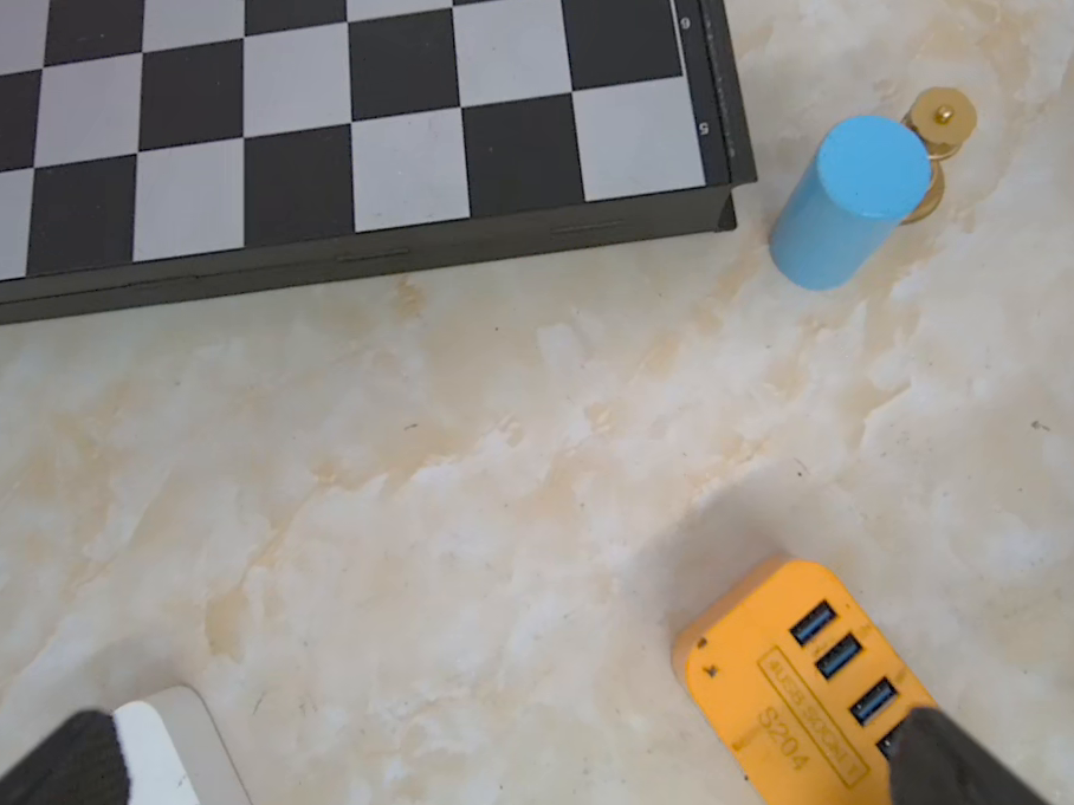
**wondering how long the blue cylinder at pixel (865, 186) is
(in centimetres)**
5.7 centimetres

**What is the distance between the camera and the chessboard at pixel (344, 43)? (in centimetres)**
26.5 centimetres

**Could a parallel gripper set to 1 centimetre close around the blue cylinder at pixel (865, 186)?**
no

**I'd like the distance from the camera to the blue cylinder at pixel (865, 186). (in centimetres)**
21.2 centimetres

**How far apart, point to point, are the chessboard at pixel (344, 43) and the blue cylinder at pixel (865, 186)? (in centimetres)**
16.7 centimetres

